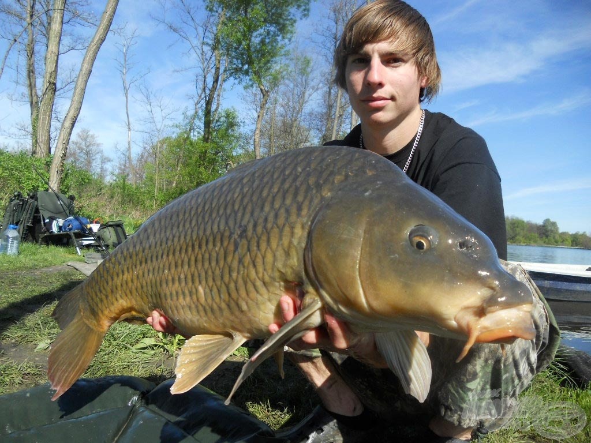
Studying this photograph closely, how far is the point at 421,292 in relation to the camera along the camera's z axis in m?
0.91

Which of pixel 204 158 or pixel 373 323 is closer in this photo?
pixel 373 323

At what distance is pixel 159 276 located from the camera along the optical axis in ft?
4.78

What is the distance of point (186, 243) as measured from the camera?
4.52 ft

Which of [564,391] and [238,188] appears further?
[564,391]

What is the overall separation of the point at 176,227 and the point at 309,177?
1.77 feet

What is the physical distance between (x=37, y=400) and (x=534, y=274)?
7.07 metres

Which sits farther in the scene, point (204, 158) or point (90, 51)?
point (204, 158)

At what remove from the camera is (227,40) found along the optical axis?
15.4 metres

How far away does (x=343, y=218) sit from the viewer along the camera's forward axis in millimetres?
1030

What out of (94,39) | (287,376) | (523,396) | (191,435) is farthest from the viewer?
(94,39)

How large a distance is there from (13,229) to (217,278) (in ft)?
23.4

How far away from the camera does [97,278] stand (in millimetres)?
1663

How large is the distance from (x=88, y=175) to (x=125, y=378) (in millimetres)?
14774

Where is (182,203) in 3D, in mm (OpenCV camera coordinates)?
(-394, -63, 1510)

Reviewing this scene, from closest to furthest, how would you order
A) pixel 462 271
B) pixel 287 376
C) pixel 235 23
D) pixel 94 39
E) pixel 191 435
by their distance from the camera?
pixel 462 271
pixel 191 435
pixel 287 376
pixel 94 39
pixel 235 23

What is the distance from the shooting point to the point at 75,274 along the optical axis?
5.25 meters

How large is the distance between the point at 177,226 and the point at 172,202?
0.66 ft

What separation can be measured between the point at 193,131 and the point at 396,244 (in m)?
16.8

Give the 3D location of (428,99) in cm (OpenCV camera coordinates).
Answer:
(67, -61, 217)

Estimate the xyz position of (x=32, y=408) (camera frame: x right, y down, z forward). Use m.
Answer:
(-1.04, 0.73, 1.71)

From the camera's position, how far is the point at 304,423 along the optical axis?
1.83 m

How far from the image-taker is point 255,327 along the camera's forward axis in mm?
1209
